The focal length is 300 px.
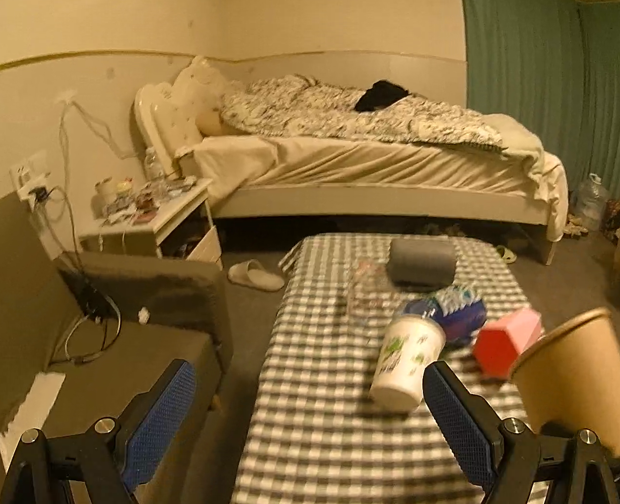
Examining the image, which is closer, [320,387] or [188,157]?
[320,387]

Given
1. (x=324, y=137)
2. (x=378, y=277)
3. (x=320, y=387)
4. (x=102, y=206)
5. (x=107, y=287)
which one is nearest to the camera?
(x=320, y=387)

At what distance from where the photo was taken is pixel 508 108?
224.6 cm

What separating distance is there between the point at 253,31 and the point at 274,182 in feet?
6.315

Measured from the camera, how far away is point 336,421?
26.9cm

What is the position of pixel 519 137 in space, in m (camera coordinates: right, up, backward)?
(1.022, 0.589, -1.139)

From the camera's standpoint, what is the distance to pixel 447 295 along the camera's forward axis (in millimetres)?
330

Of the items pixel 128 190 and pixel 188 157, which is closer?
pixel 128 190

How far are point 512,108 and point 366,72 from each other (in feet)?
4.955

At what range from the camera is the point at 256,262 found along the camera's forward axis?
1.407 meters

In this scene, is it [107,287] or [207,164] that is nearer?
[107,287]

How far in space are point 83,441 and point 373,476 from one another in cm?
25.3

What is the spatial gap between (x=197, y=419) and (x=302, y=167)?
1051 mm

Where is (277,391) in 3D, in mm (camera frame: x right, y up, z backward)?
(-36, -153, -304)

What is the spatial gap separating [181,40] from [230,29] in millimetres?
995

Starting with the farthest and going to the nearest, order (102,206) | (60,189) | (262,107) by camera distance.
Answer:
(262,107) > (102,206) > (60,189)

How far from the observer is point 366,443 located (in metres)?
0.245

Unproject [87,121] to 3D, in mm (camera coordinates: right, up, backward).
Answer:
(-868, 542, -862)

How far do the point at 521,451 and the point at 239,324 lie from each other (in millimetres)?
1111

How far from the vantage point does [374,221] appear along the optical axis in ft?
5.326

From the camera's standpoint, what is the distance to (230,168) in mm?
1304

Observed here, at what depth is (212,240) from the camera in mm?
1325

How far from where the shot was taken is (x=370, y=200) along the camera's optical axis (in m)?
1.295
